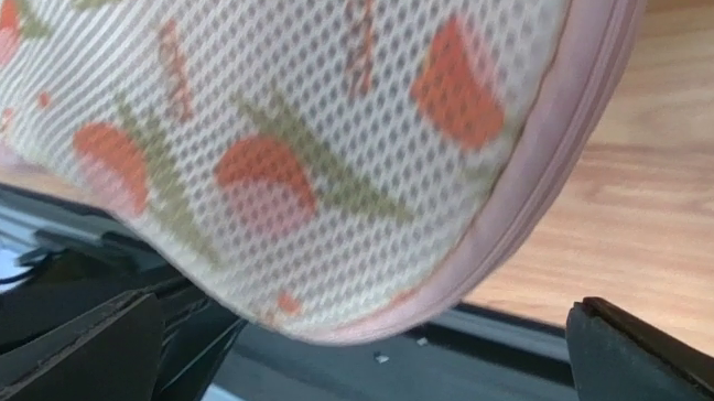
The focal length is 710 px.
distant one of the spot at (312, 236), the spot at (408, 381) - the spot at (408, 381)
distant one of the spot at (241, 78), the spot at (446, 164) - the spot at (241, 78)
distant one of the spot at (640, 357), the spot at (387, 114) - the spot at (387, 114)
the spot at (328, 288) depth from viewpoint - 14.6 centimeters
